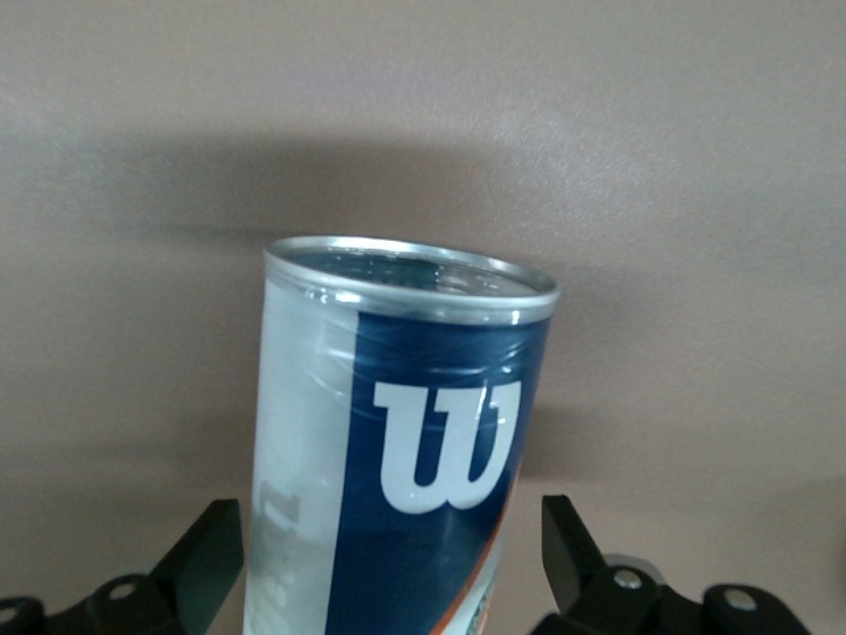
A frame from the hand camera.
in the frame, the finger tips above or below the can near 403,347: below
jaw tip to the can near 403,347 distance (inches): 3.3
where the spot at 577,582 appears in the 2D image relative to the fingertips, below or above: below
